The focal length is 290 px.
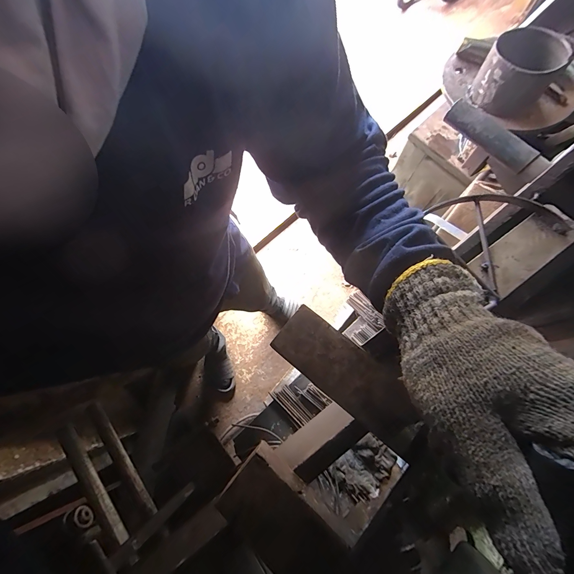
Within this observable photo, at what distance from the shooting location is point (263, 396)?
3.832 ft

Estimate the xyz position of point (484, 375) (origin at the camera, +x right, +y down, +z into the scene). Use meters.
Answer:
(0.098, 0.044, 0.142)

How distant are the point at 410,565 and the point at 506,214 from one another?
0.453 metres

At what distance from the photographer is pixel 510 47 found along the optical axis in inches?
22.88

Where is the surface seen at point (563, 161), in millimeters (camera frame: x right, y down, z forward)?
(320, -145, 330)

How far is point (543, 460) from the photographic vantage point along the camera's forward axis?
12.3cm

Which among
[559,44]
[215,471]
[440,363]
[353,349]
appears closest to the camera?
[440,363]

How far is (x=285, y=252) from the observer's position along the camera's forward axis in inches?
54.85

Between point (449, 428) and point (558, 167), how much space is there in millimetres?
375

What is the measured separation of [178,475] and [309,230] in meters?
1.118

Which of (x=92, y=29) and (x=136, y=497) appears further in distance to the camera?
(x=136, y=497)

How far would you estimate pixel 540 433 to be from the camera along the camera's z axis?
126 mm

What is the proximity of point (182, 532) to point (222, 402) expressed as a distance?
2.132 feet

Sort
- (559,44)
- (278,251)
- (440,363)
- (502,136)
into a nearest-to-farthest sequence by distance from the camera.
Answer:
(440,363) → (502,136) → (559,44) → (278,251)

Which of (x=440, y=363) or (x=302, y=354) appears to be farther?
(x=302, y=354)

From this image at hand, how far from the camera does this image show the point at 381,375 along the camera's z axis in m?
0.240

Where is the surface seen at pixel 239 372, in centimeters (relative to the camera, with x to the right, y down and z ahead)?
(-20.1, 36.3, 121.4)

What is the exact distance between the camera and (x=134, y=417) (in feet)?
3.383

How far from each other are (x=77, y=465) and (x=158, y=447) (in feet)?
1.960

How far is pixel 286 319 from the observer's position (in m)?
1.219

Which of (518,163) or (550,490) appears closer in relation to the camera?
(550,490)

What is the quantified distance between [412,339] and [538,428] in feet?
0.233

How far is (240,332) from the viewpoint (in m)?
1.270
